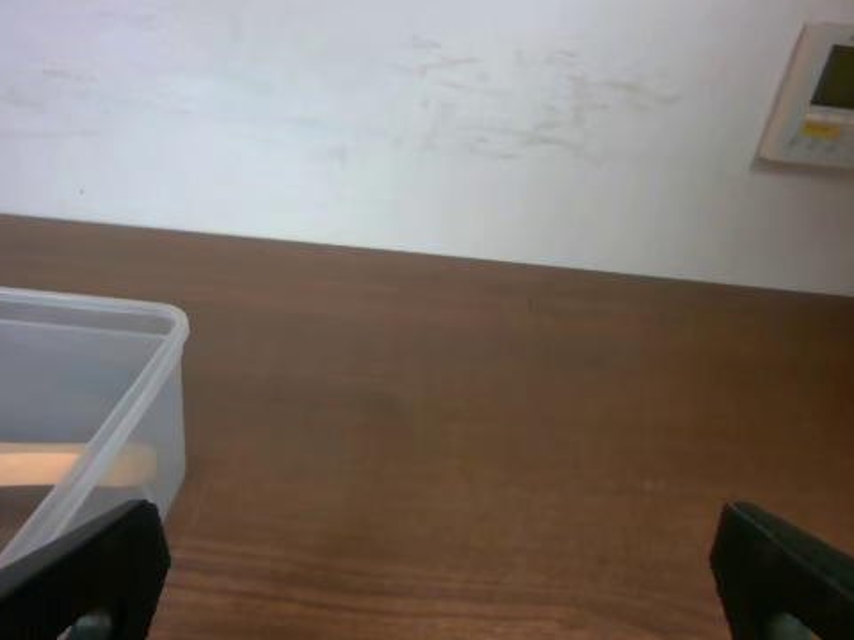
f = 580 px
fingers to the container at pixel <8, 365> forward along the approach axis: 18.6cm
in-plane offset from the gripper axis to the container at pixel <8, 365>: left: 22.3cm, down: 7.4cm
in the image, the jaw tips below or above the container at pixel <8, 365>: below
